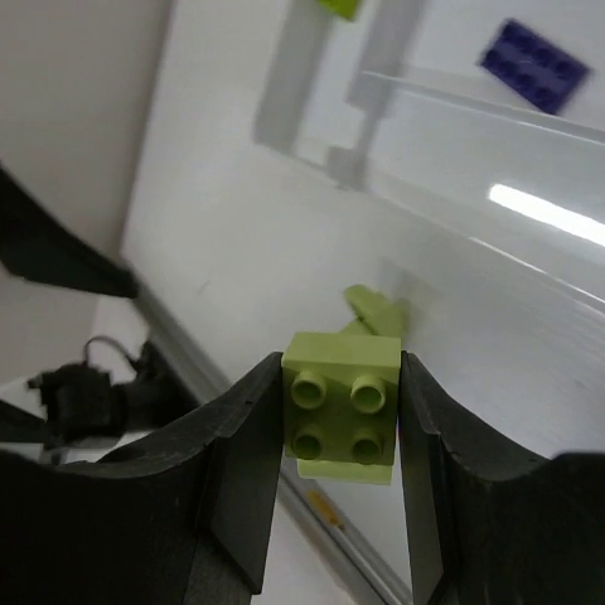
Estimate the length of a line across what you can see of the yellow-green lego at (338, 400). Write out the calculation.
Actual span ≈ 3.5 cm
Opposite edges: (335, 461), (343, 334)
Span in pixels = √((343 − 335)² + (461 − 334)²) = 127 px
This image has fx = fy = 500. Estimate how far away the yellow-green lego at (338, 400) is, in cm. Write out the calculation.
Depth = focal length × actual span ÷ span in pixels = 500 × 3.5 ÷ 127 = 13.8 cm
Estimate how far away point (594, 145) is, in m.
0.269
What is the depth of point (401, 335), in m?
0.356
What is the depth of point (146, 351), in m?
0.651
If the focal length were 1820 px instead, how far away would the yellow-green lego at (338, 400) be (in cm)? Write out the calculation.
Depth = focal length × actual span ÷ span in pixels = 1820 × 3.5 ÷ 127 = 50.2 cm
